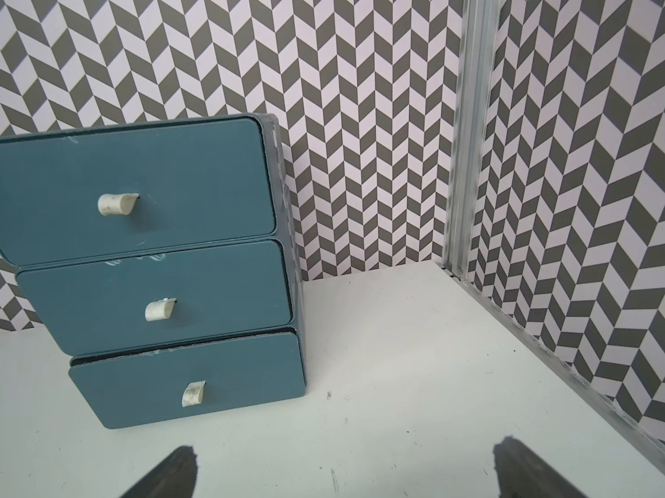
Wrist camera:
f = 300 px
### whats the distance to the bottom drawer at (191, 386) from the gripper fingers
7.9 inches

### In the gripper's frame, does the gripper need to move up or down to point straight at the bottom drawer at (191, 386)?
down

